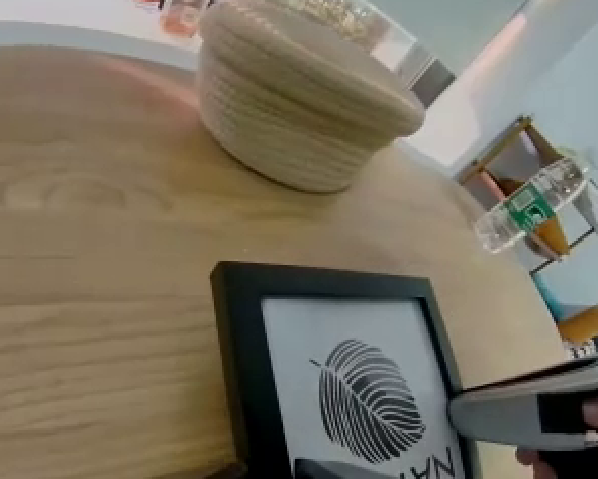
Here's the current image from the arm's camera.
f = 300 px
more distant of point (247, 158) / point (144, 43): point (144, 43)
point (164, 207) distance from point (95, 215): 3.9 cm
point (425, 427) range from camera: 13.0 cm
which nearer point (164, 207) or point (95, 215): point (95, 215)
point (83, 150) distance from point (247, 158): 11.3 cm
point (61, 166) to point (425, 427) dist: 24.3 cm
estimated depth of point (83, 150): 16.4 cm
